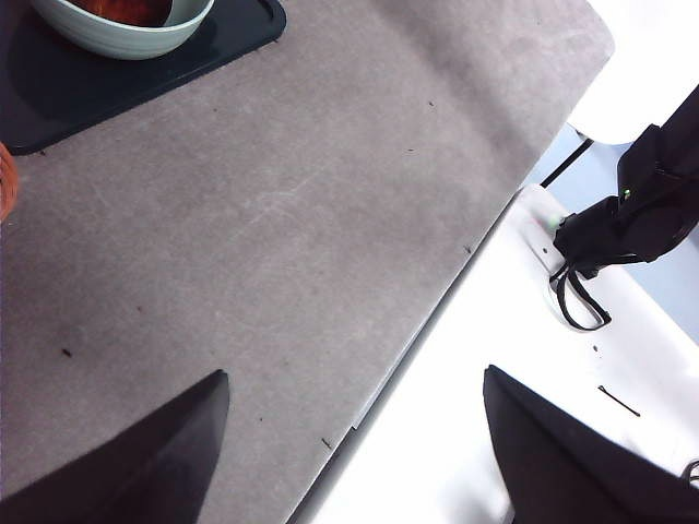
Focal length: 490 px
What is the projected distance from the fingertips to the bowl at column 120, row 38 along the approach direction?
22.3 centimetres
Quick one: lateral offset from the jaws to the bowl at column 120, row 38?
left by 14.4 centimetres
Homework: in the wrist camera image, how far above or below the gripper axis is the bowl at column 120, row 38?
up by 9.2 centimetres
